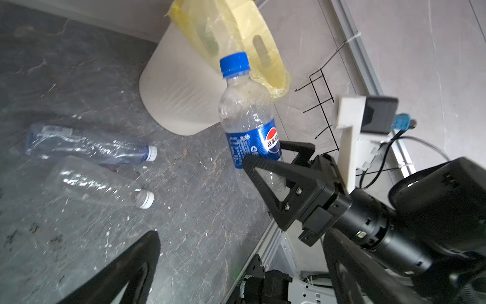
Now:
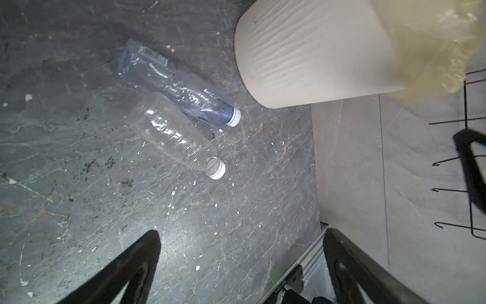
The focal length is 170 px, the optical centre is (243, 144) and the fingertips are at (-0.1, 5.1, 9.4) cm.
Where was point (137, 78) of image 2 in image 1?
[46, 151]
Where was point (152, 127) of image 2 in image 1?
[67, 184]
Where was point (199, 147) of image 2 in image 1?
[120, 186]
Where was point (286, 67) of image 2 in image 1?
[183, 103]
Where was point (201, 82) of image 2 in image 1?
[110, 136]
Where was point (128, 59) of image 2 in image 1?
[34, 138]
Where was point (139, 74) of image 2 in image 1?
[47, 147]
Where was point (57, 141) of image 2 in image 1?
out of view
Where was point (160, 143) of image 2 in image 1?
[84, 195]
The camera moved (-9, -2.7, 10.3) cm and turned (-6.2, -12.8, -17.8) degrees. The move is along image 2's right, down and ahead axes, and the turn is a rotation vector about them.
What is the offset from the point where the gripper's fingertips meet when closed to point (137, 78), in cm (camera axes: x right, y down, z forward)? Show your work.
Match in image 1: (46, 151)
Lens distortion: small
Corrected for the turn = (46, 151) rotated by (6.2, 12.8, 17.8) degrees = (123, 88)
Shift in x = 123 − 137 = -14 px
Pixels from centre = 123 − 243 = -120 px
Depth = (focal length × move right − pixels from centre × move ahead) ÷ shift = (170 × (-9) − (-120) × 10.3) ÷ (-14) = (-1530 − (-1236)) ÷ (-14) = -294 ÷ (-14) = 21.0 cm
Right of the camera ≈ -13.1 cm
Down from the camera ≈ -7.5 cm
Offset = (right, down, depth) − fingertips = (-13.1, -7.5, 21.0) − (-0.1, 5.1, 9.4) = (-13.0, -12.6, 11.6) cm
Would the fingertips close on that exact spot? no
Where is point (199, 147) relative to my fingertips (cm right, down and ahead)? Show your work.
Match in image 1: (120, 186)
Lens distortion: small
Corrected for the turn = (120, 186) rotated by (6.2, 12.8, 17.8) degrees = (168, 134)
Shift in x = 168 − 199 = -31 px
Pixels from centre = 168 − 243 = -75 px
Depth = (focal length × move right − pixels from centre × move ahead) ÷ shift = (170 × (-9) − (-75) × 10.3) ÷ (-31) = (-1530 − (-772.5)) ÷ (-31) = -757.5 ÷ (-31) = 24.4 cm
Right of the camera = (x − centre x) × depth ÷ focal length = (199 − 243) × 24.4 ÷ 170 = -6.3 cm
Down from the camera = (y − centre y) × depth ÷ focal length = (147 − 144) × 24.4 ÷ 170 = 0.4 cm
Offset = (right, down, depth) − fingertips = (-6.3, 0.4, 24.4) − (-0.1, 5.1, 9.4) = (-6.2, -4.7, 15.0) cm
Would the fingertips close on that exact spot? no
